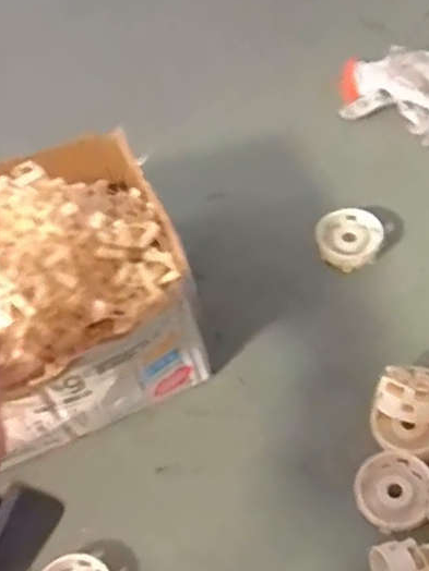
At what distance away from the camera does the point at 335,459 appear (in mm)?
682

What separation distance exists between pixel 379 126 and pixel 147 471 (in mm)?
518

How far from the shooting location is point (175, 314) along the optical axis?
665 mm

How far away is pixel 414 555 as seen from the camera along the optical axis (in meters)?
0.570

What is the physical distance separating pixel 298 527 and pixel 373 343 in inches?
8.29

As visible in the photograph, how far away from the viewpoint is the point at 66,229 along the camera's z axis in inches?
27.12

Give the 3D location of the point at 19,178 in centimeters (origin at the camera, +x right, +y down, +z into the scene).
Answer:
(-16.7, -9.1, 67.6)

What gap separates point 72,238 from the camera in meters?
0.689

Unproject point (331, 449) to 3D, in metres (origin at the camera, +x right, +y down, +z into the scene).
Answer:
(0.109, 0.153, 0.689)

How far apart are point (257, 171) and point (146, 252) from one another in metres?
0.297

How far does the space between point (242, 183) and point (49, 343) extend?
0.363 metres

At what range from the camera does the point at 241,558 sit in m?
0.646

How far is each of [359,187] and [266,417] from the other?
0.321 metres

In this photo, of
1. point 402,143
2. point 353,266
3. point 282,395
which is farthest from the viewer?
point 402,143

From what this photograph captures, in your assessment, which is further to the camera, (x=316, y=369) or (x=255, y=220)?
(x=255, y=220)

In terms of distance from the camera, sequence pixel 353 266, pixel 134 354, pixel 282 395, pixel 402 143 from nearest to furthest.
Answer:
pixel 134 354
pixel 282 395
pixel 353 266
pixel 402 143

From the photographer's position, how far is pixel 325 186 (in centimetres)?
90.4

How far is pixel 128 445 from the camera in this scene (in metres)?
0.722

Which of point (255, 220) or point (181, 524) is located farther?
point (255, 220)

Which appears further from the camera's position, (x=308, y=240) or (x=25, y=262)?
(x=308, y=240)

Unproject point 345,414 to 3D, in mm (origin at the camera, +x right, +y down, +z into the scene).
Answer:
(126, 124, 709)

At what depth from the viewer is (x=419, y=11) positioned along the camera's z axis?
3.486 ft

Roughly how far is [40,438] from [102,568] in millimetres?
127
